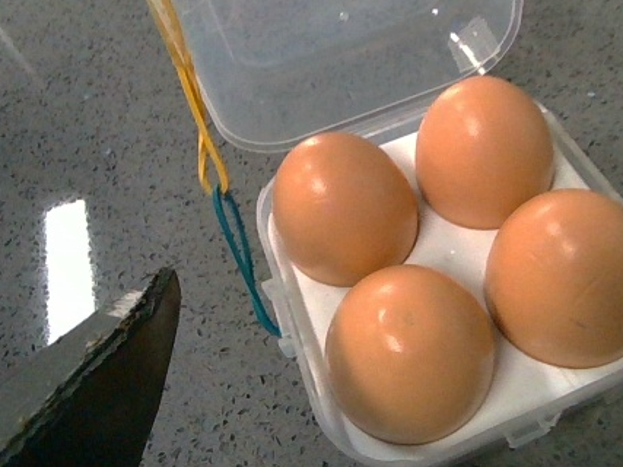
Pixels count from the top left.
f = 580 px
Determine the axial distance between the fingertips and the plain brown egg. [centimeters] roughly 1.6 centimetres
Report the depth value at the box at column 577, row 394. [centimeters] roughly 14.1 centimetres
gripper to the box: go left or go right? right
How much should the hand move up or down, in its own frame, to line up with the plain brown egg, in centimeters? down by 3.3 centimetres
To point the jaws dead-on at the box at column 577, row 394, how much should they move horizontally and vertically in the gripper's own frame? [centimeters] right by 4.6 centimetres, down by 5.1 centimetres
